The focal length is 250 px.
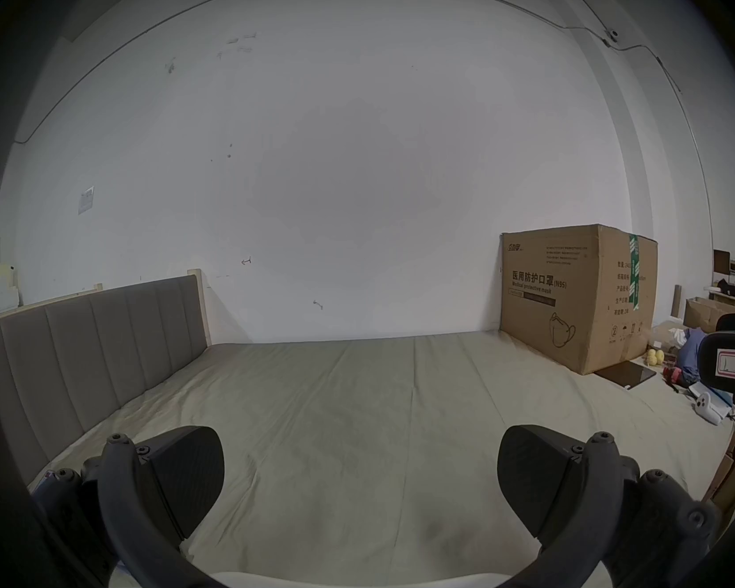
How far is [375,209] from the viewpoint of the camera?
1.085 metres

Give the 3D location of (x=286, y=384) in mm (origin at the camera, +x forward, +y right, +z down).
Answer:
(705, -247, 275)

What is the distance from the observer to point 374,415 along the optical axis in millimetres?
550

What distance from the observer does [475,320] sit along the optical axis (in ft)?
3.910

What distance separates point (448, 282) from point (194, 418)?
112.1 centimetres

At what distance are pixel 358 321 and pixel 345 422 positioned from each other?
2.128 ft

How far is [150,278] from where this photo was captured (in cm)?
104.2

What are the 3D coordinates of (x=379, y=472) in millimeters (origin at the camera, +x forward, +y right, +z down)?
(370, 23, 315)

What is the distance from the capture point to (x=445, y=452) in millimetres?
407

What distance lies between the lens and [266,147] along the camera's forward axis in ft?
3.303

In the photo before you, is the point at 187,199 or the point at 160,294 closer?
the point at 160,294

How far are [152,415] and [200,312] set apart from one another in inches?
25.90

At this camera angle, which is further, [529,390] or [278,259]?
[278,259]

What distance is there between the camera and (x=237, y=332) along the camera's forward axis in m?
1.120

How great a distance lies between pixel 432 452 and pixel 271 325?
0.935 m

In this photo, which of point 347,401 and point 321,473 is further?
point 347,401

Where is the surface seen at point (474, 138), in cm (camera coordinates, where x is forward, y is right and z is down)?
(103.5, 53.7, -78.3)

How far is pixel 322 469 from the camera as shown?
376mm

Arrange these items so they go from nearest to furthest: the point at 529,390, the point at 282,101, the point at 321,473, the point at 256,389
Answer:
the point at 321,473
the point at 529,390
the point at 256,389
the point at 282,101

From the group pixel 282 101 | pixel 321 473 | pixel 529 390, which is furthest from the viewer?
pixel 282 101

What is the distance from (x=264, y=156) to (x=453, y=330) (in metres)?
1.241

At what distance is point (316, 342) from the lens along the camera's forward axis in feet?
3.575

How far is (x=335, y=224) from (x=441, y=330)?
70.6 centimetres
